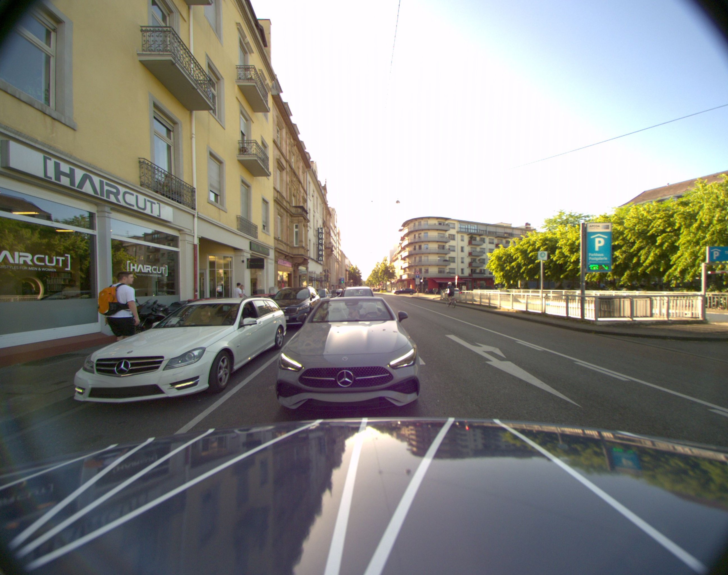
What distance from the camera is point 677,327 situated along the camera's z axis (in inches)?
366

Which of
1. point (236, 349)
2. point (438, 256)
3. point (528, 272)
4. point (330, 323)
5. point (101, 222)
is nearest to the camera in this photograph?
point (236, 349)

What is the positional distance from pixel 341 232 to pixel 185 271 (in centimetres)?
7178

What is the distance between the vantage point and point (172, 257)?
951 cm

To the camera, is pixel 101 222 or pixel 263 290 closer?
pixel 101 222

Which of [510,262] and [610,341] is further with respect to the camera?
[510,262]

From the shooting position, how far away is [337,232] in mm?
67968

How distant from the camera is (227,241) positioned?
496 inches

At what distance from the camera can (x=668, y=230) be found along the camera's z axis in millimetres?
16519

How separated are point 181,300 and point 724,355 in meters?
15.9

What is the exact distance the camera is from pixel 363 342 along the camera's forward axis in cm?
349

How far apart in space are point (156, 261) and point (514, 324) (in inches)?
633

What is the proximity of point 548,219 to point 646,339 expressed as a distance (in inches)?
1716

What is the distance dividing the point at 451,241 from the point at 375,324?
63308 mm

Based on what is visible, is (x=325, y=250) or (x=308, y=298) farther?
(x=325, y=250)

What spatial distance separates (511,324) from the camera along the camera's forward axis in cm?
1119

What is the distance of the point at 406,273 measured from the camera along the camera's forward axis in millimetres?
72317

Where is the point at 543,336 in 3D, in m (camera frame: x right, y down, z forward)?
(5.96, 1.54, 8.56)

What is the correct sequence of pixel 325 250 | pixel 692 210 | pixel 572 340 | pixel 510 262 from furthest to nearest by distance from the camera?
pixel 325 250
pixel 510 262
pixel 692 210
pixel 572 340

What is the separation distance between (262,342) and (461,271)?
6494cm

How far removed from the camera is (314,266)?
34351 millimetres

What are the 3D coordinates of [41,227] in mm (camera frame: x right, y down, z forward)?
(-6981, -1358, 5503)

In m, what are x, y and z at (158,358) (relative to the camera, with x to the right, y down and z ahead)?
(-2.85, 0.93, 3.52)
